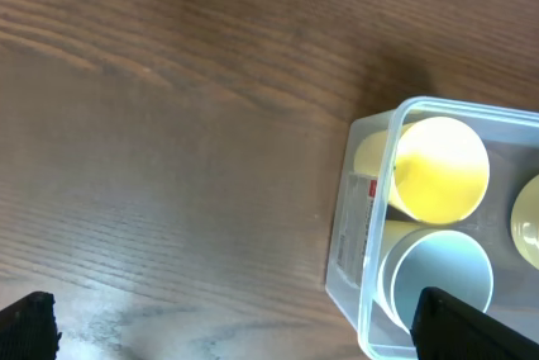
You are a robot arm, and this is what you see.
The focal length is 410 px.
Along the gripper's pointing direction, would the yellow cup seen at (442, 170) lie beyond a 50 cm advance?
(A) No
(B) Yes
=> A
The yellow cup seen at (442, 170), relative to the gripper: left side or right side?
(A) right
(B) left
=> A
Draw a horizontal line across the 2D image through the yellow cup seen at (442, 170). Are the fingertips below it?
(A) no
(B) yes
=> B
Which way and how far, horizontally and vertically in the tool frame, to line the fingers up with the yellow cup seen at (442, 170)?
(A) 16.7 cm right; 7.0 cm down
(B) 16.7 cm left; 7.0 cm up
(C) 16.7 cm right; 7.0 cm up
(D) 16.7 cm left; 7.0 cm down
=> A
